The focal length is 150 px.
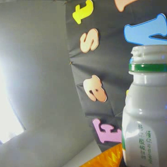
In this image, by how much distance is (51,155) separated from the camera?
162.3 centimetres

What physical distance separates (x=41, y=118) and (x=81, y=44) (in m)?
0.987

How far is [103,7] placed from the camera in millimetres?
993

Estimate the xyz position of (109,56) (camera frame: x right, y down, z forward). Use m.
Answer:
(0.171, -0.204, 1.007)

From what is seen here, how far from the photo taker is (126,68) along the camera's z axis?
90.4 cm

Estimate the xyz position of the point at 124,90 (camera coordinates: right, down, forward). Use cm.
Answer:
(26.6, 4.9, 94.1)

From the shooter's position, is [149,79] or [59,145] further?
[59,145]

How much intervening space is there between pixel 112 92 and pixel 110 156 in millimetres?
948

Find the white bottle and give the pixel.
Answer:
[160,126]

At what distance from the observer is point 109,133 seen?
45.31 inches

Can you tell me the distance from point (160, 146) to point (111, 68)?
37.75 inches

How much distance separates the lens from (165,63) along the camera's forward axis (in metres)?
0.067

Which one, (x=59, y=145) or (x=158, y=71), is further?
(x=59, y=145)

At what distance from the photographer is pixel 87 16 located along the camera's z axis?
1.130m

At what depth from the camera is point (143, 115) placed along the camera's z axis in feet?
0.242

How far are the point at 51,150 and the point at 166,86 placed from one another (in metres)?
1.862

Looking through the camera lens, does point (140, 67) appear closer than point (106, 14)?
Yes

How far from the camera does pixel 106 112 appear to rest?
3.676 feet
